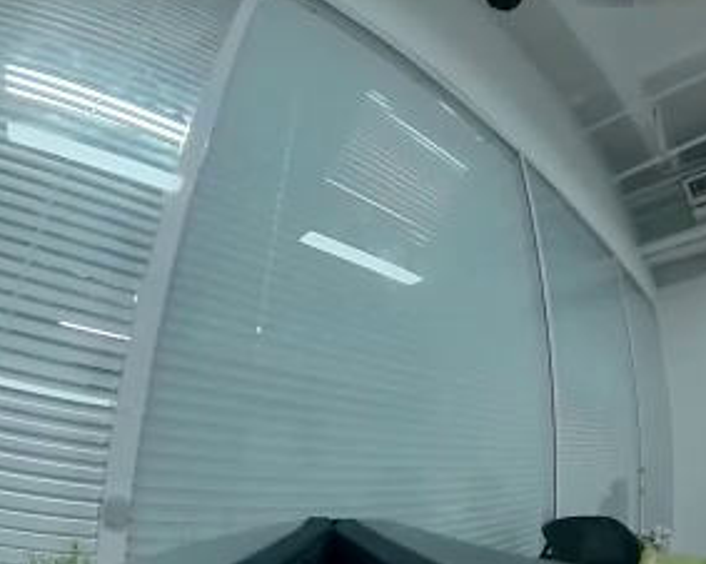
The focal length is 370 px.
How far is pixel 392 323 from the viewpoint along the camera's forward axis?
0.71 metres

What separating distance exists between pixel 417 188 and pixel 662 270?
9.221ft

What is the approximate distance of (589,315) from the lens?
4.496ft

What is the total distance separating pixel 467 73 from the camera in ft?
4.34

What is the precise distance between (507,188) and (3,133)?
4.227ft

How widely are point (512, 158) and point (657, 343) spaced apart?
75.42 inches

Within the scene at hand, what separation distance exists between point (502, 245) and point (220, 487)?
95.4cm

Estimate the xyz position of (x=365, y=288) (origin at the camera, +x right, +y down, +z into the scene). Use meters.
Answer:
(0.023, 0.011, 0.696)

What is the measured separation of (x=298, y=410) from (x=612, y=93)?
274.8cm

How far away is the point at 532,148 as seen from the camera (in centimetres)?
149.2

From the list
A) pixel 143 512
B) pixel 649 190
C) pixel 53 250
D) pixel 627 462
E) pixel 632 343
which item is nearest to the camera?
pixel 143 512

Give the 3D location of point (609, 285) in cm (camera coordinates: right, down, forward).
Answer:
(125.6, -1.5, 168.7)

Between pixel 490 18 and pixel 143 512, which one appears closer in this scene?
pixel 143 512

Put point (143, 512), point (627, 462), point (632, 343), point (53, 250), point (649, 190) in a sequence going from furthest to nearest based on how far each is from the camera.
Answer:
1. point (649, 190)
2. point (632, 343)
3. point (627, 462)
4. point (53, 250)
5. point (143, 512)

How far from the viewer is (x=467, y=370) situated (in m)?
0.80

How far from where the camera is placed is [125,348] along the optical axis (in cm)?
41.8

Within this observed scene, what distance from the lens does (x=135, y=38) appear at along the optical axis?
0.58 meters

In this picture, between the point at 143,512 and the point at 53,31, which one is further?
the point at 53,31

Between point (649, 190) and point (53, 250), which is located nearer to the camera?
point (53, 250)

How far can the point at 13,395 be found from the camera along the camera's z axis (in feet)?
1.05

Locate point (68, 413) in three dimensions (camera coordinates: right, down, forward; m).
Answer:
(-0.333, 0.145, 0.351)

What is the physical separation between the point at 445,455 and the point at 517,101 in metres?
1.57

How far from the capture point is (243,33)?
2.398ft
